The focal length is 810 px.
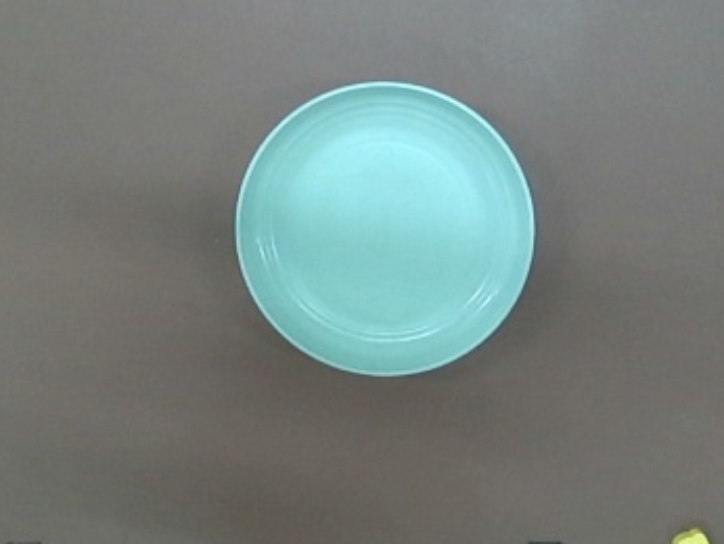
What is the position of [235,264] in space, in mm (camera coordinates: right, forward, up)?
(-90, 571, 5)

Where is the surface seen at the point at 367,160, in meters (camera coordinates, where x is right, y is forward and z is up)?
(0.003, 0.542, 0.075)

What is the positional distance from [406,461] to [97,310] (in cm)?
25.1

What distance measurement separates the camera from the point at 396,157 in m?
0.540

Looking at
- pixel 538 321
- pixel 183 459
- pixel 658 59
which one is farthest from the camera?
pixel 183 459

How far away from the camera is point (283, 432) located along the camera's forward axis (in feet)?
1.963

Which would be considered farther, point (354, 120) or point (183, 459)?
point (183, 459)

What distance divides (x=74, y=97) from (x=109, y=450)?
0.863 feet

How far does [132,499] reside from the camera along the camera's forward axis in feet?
2.029

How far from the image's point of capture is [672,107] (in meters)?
0.530

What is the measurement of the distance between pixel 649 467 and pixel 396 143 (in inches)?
11.62

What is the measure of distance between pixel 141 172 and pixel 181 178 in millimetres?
28

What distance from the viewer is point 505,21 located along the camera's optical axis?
52.4 cm

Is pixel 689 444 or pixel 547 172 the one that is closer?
pixel 547 172

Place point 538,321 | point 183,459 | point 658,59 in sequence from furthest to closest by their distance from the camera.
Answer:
point 183,459 > point 538,321 > point 658,59

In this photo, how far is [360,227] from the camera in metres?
0.553

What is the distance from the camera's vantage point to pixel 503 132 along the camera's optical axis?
0.540 m

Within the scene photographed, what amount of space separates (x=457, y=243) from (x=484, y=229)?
2.1 centimetres

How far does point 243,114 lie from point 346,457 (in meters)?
0.258

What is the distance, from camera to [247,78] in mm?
541

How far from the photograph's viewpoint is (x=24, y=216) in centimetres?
57.2

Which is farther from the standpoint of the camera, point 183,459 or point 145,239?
point 183,459

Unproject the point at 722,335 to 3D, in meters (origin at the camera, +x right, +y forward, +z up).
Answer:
(0.247, 0.563, -0.044)
